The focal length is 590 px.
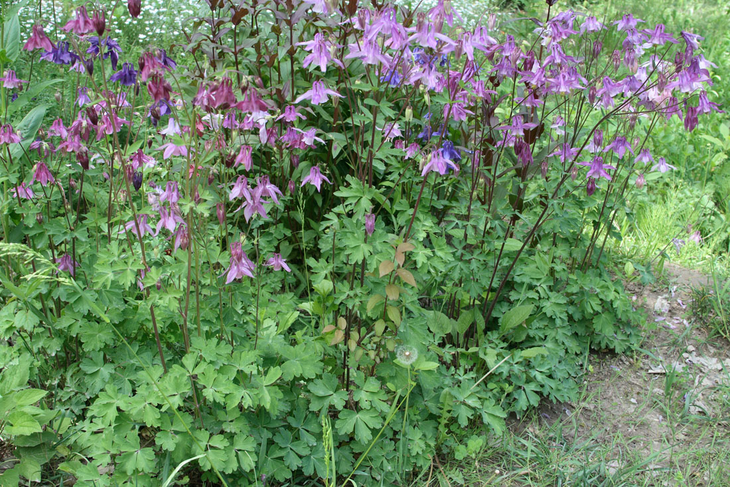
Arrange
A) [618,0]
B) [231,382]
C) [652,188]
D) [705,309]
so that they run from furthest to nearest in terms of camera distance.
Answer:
[618,0], [652,188], [705,309], [231,382]

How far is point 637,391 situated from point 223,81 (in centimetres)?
239

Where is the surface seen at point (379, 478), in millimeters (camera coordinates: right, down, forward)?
(55, 864, 2189)

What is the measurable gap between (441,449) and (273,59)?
192 cm

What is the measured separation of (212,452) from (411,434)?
2.45 feet

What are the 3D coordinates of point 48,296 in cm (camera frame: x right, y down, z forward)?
(-127, 21, 238)

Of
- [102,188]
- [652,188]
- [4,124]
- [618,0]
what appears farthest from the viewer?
[618,0]

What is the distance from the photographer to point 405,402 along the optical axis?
2355 mm

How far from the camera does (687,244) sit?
386 cm

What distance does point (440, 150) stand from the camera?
216 cm

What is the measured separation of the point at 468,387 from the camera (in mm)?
2426

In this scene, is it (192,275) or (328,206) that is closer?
(192,275)

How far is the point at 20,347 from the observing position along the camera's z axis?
7.52 ft

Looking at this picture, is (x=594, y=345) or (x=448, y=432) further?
(x=594, y=345)

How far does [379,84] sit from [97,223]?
1.26 metres

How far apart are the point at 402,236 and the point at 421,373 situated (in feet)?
1.74

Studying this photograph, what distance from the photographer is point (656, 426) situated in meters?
2.62

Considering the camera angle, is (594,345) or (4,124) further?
(594,345)

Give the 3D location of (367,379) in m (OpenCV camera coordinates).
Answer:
(0.01, 0.49, 2.16)

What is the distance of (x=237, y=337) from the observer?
225cm

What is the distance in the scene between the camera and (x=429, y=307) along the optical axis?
3066 millimetres

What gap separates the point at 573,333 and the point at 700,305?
32.0 inches

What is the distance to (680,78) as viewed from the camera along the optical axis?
7.61 feet
